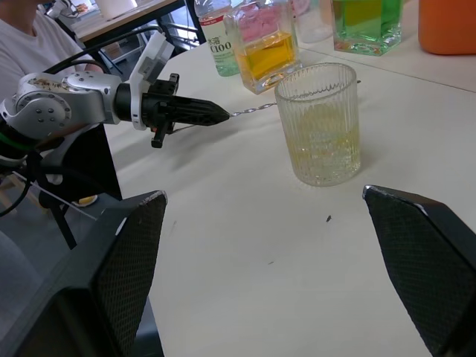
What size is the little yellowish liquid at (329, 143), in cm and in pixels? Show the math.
Actual size ≈ 6.4 cm
Edge pixels: (289, 149), (359, 139)
Size in the image = √((359 - 289)² + (149 - 139)²) = 71 px
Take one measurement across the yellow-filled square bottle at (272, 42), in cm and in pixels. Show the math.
Actual size ≈ 9.6 cm
Edge pixels: (233, 50), (295, 38)
Size in the image = √((295 - 233)² + (50 - 38)²) = 63 px
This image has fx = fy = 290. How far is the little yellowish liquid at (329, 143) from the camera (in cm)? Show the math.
Depth = focal length · actual size / size in the image = 290 · 6.4 / 71 = 26.1 cm
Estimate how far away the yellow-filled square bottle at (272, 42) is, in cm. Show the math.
Depth = focal length · actual size / size in the image = 290 · 9.6 / 63 = 44.2 cm
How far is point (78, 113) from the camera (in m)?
0.364
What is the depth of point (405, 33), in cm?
47.5
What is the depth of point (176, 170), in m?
0.376
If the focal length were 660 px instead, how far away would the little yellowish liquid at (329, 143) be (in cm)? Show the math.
Depth = focal length · actual size / size in the image = 660 · 6.4 / 71 = 59.5 cm
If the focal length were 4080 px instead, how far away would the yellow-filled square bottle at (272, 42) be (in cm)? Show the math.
Depth = focal length · actual size / size in the image = 4080 · 9.6 / 63 = 621.7 cm
